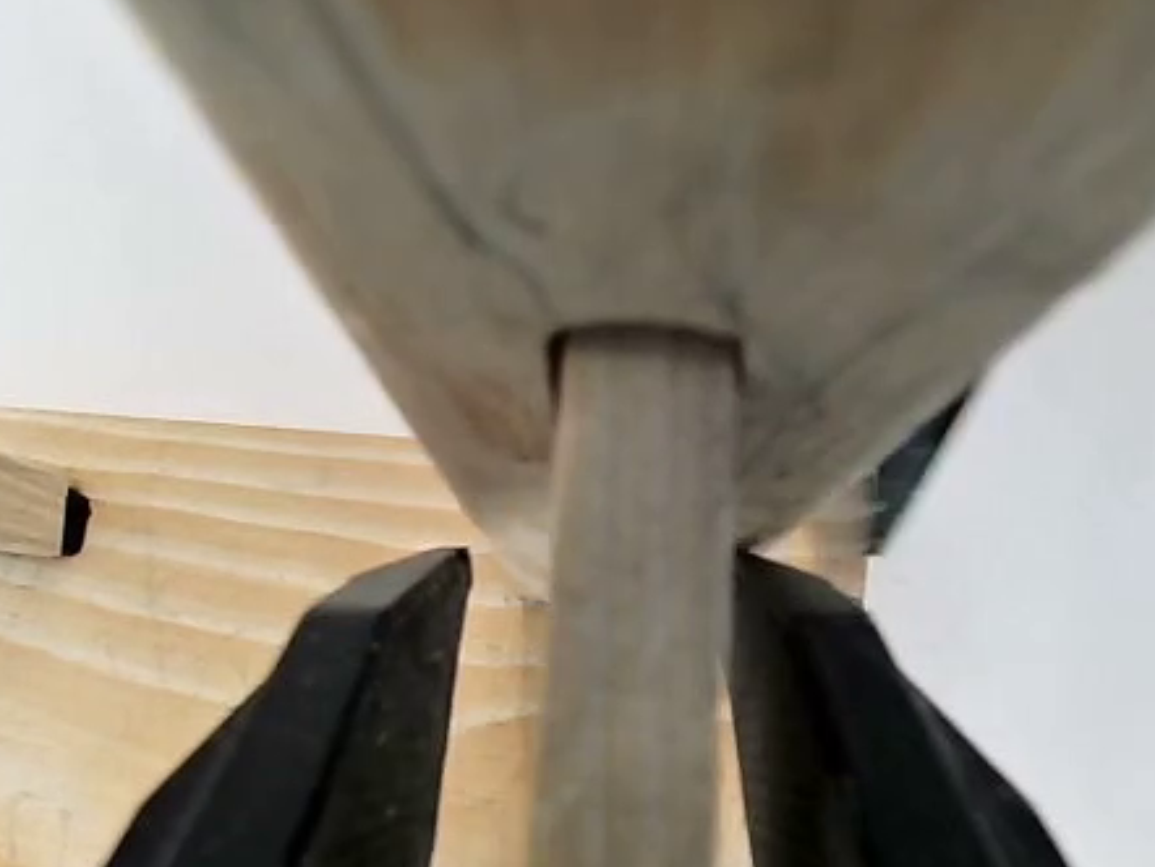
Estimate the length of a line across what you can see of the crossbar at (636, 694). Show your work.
Actual size ≈ 1.3 cm
Edge pixels: (546, 690), (718, 699)
Apparent size = sqrt((718 - 546)^2 + (699 - 690)^2) = 172 px
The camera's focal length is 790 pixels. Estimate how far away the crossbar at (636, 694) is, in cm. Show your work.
Depth = focal length * actual size / apparent size = 790 * 1.3 / 172 = 6.0 cm
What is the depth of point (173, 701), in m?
0.164
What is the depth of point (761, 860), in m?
0.079
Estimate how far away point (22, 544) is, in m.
0.160
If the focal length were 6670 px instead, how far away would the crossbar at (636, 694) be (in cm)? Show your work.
Depth = focal length * actual size / apparent size = 6670 * 1.3 / 172 = 50.4 cm
